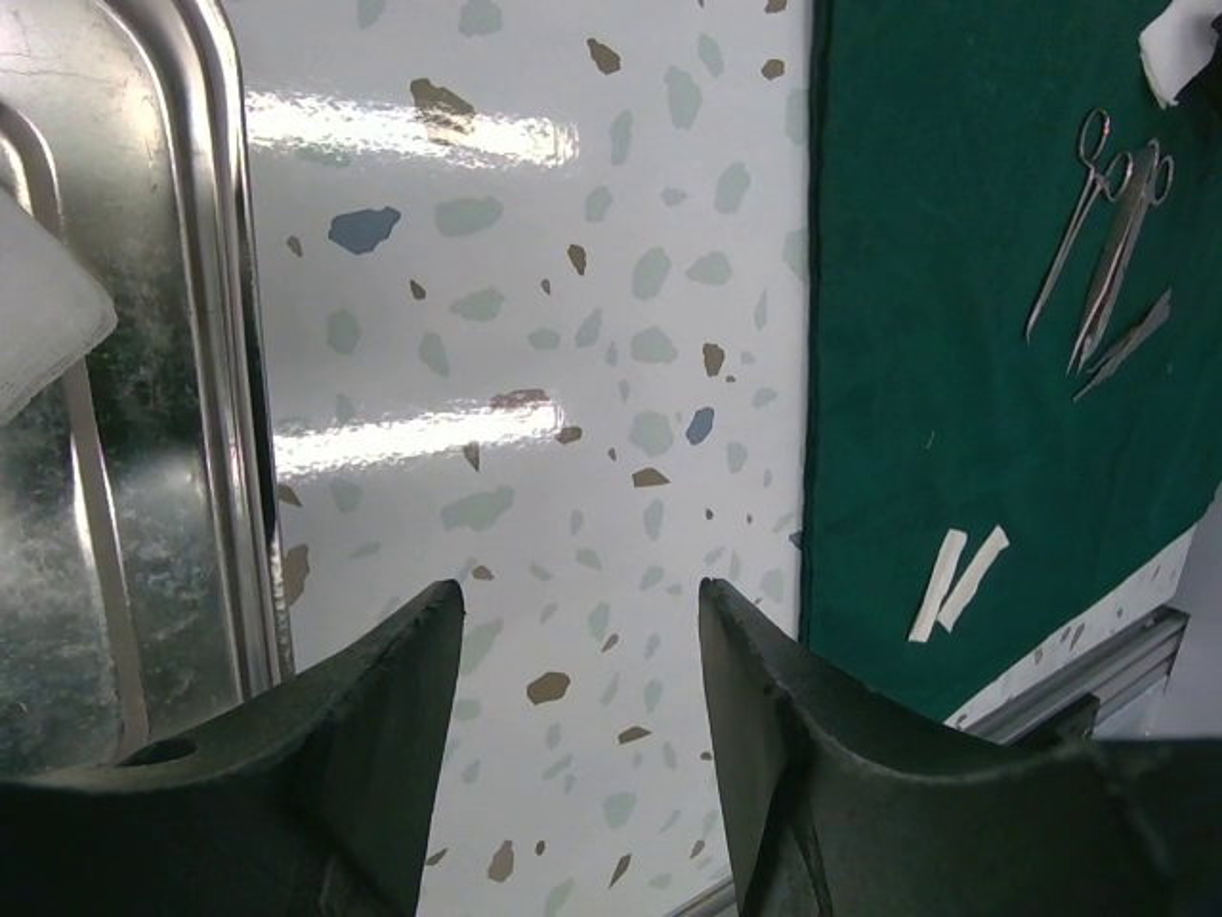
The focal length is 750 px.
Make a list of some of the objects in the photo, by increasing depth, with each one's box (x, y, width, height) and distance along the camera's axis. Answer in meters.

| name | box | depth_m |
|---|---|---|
| silver metal tray | [0, 0, 290, 776] | 0.193 |
| green cloth | [804, 0, 418, 716] | 0.329 |
| metal surgical scissors | [1025, 109, 109, 233] | 0.390 |
| white strip | [909, 529, 57, 115] | 0.433 |
| metal surgical scissors | [1067, 139, 107, 232] | 0.440 |
| white strip | [938, 525, 72, 107] | 0.459 |

